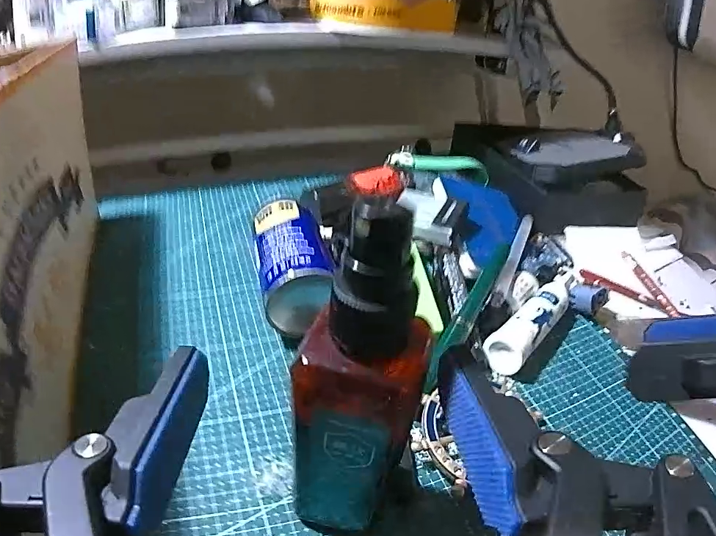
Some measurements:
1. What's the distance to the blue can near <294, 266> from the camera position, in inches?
9.1 inches
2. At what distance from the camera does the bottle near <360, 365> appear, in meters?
0.107 meters
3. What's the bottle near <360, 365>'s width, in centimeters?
3.2 centimeters
